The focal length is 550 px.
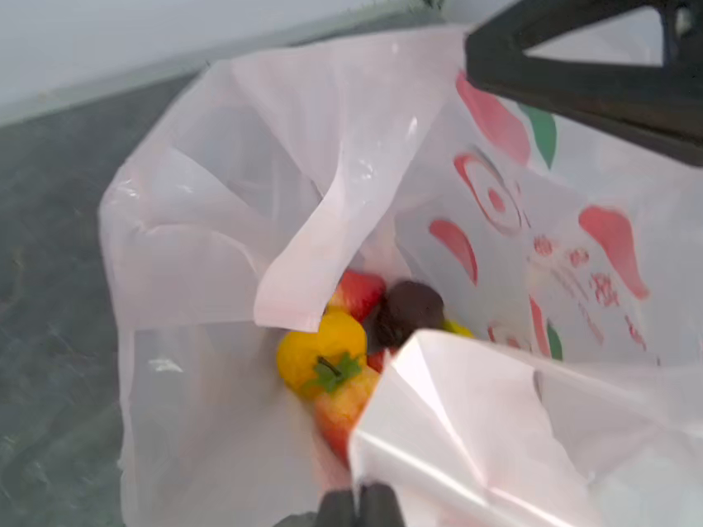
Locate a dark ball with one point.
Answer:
[410,305]

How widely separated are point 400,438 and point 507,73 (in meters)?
0.113

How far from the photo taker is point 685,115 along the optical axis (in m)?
0.142

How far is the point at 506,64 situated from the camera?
168 millimetres

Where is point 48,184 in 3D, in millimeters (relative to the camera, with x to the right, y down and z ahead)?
(-275, -68, 496)

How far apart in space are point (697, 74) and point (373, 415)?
0.113 meters

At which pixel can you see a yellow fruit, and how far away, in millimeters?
[317, 352], 375 millimeters

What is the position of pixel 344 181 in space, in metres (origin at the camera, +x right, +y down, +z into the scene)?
(-0.003, -0.031, 0.217)

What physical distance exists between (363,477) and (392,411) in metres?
0.012

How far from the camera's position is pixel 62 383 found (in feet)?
1.366

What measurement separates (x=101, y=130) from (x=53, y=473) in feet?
0.987

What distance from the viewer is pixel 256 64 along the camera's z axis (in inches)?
9.42

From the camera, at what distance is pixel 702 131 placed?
0.145 metres

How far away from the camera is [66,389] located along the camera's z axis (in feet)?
1.363

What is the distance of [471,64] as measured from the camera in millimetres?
175

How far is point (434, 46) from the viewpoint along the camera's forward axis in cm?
22.4
